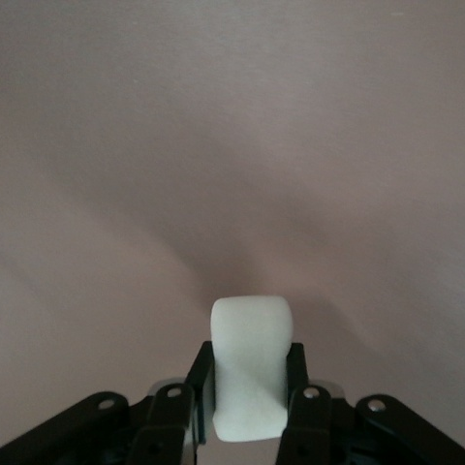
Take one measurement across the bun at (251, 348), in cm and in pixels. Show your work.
Actual span ≈ 5.4 cm
Edge pixels: (251, 296), (251, 440)
Span in the image = 440 - 296 = 144 px
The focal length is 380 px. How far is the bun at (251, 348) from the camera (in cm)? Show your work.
Distance = focal length · actual span / span in the image = 380 · 5.4 / 144 = 14.2 cm
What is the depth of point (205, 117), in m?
0.21
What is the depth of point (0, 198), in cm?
24.4
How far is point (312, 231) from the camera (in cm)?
21.0
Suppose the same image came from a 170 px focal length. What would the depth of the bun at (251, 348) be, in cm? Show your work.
Distance = focal length · actual span / span in the image = 170 · 5.4 / 144 = 6.4 cm
